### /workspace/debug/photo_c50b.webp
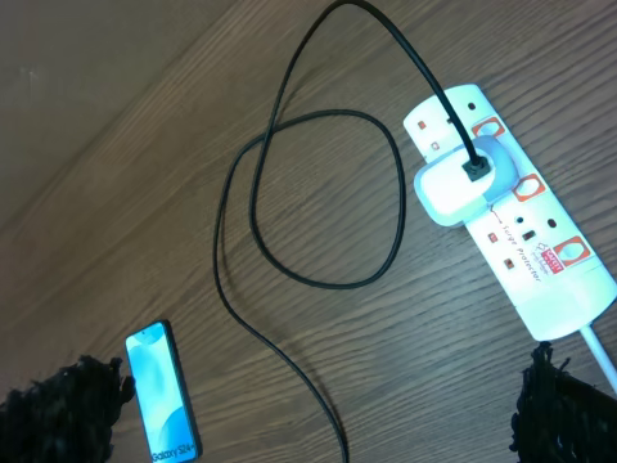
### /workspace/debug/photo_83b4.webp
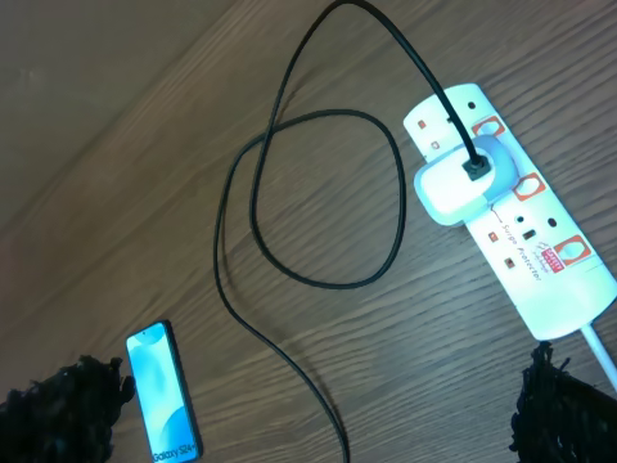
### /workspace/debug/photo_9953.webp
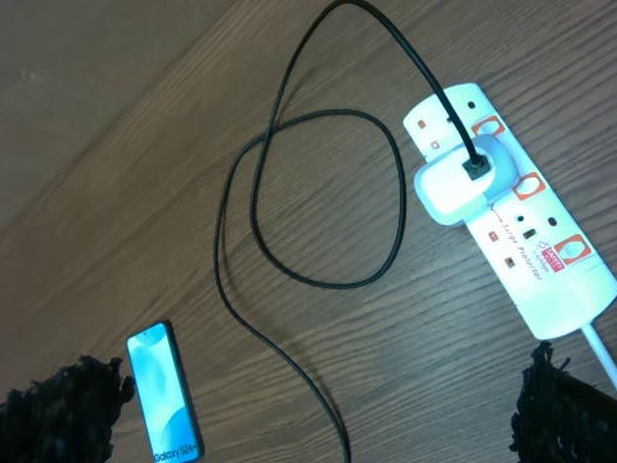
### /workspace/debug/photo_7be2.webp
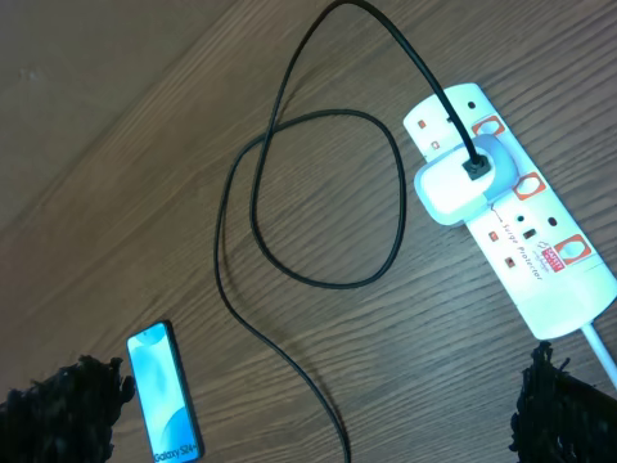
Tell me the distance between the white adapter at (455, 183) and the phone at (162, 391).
~404 millimeters
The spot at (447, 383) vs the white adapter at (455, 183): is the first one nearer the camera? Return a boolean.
False
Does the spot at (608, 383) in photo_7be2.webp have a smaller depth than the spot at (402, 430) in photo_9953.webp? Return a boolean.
True
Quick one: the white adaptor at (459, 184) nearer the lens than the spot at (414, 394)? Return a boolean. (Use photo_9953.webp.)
True
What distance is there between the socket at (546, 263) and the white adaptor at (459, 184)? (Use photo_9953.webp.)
~83 millimeters
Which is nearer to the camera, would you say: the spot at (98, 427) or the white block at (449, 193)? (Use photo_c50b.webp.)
The spot at (98, 427)
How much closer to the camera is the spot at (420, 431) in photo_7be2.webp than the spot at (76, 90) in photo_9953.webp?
171 millimeters
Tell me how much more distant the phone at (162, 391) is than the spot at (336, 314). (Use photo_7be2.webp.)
~94 millimeters
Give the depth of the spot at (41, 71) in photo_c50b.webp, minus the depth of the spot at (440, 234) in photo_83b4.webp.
127 millimeters
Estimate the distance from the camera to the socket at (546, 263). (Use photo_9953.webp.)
~289 millimeters
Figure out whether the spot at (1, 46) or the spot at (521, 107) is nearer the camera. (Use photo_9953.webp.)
The spot at (521, 107)
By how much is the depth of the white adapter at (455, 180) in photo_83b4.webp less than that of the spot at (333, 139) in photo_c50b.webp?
119 millimeters
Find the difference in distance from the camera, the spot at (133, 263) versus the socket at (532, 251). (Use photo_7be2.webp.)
~251 millimeters
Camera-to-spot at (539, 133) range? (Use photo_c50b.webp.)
~320 millimeters
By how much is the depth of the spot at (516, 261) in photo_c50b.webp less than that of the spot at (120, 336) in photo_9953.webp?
247 millimeters
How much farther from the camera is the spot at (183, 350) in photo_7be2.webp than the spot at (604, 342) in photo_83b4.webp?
201 millimeters
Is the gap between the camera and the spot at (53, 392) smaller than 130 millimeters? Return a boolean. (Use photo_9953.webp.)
True
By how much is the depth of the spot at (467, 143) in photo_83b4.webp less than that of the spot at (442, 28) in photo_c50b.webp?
102 millimeters
